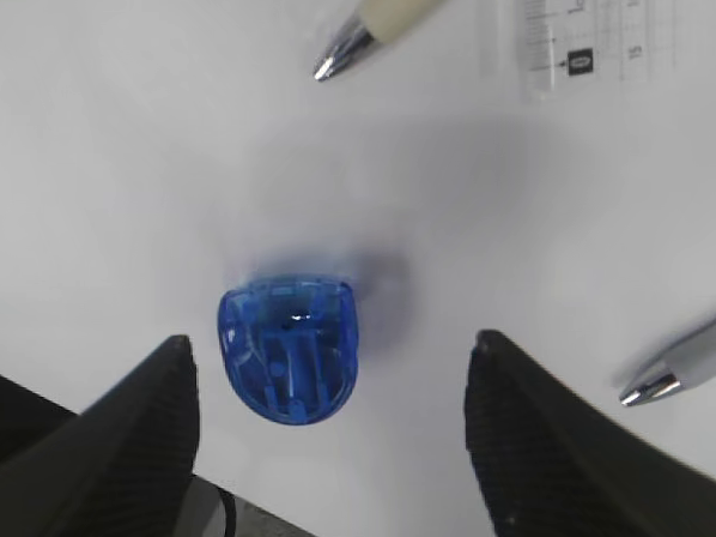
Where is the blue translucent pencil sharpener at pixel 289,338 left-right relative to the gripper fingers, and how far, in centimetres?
1.0 cm left
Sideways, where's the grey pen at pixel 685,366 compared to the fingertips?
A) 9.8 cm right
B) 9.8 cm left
A)
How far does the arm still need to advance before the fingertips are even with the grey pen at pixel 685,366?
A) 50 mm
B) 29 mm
B)
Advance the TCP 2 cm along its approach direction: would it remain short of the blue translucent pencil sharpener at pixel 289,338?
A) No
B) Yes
B)
